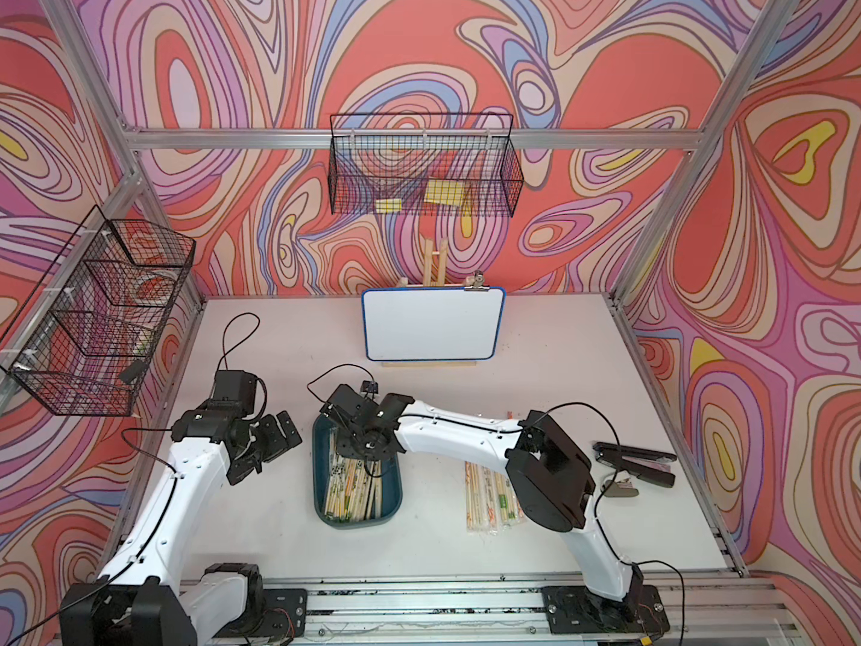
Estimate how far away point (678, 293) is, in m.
1.016
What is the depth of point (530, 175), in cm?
99.3
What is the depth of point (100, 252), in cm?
81.0
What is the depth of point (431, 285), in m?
0.920
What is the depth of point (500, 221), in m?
1.096
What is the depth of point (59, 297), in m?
0.704
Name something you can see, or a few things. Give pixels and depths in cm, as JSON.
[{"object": "red green chopstick pack", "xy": [474, 475], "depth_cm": 90.2}, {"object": "metal binder clip", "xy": [476, 282], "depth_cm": 88.5}, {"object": "yellow note small", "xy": [394, 205], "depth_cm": 84.3}, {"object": "wooden easel", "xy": [439, 280], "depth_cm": 91.3}, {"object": "white board blue frame", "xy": [418, 324], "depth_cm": 96.4}, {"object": "yellow note large", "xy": [438, 191], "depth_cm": 91.1}]
